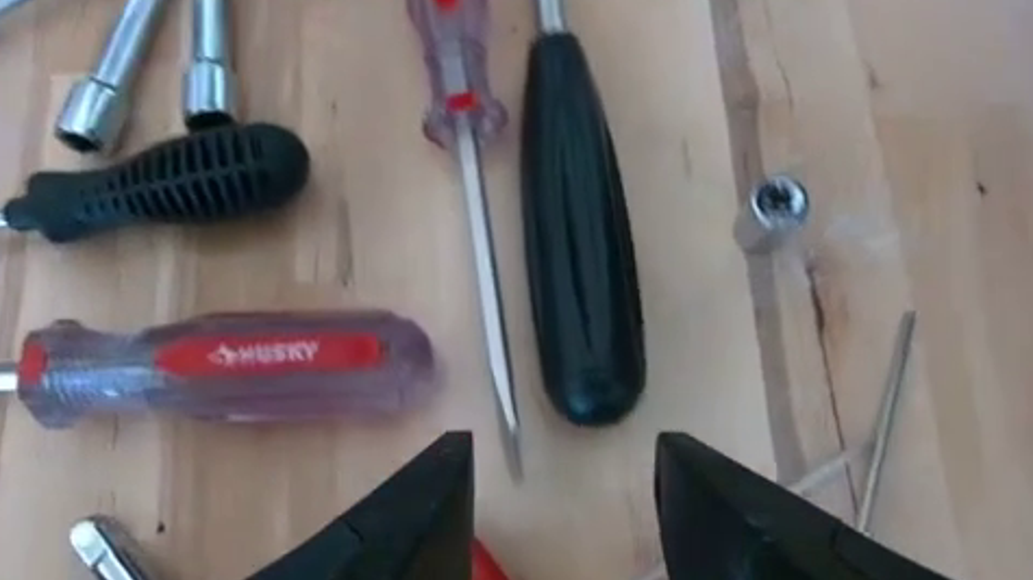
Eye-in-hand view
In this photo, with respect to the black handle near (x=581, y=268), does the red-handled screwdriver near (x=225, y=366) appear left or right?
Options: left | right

left

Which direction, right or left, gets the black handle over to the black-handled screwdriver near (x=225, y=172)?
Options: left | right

left

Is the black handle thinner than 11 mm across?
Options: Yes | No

No

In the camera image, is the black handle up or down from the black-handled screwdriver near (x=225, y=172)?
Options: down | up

down

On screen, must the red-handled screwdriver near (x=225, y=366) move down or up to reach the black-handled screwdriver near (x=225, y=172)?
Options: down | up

up

